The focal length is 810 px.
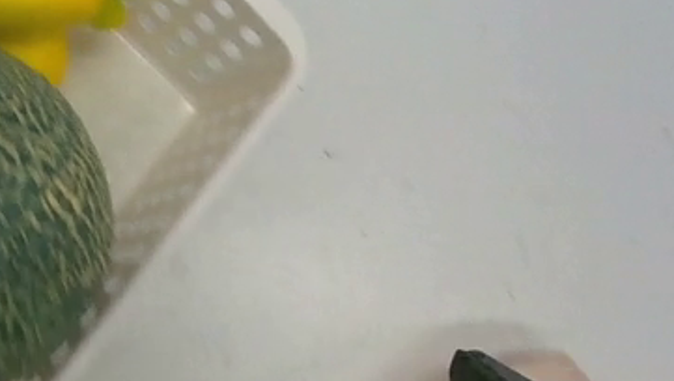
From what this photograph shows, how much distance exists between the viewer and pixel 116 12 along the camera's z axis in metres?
0.30

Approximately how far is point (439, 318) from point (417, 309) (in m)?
0.02

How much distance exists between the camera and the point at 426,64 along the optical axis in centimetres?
44.8

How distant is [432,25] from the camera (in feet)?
1.49

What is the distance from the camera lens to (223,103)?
1.108 ft

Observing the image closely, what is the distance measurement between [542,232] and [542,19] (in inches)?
4.90

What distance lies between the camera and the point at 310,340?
0.39m

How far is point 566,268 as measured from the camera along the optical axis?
48.6cm

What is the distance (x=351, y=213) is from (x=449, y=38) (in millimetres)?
118

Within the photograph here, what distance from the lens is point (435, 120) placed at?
0.45 m

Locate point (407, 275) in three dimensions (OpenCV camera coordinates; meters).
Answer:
(0.036, 0.045, 0.425)

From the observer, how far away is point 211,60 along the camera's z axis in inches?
13.16

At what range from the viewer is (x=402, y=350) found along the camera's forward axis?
1.370ft

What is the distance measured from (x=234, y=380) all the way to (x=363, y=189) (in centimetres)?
11.8

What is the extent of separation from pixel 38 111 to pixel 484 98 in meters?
0.30

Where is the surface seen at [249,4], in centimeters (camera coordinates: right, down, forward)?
(-3.3, -6.7, 30.0)

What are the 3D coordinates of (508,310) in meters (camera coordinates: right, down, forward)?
(0.094, 0.068, 0.459)

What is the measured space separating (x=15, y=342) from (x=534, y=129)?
34.6cm
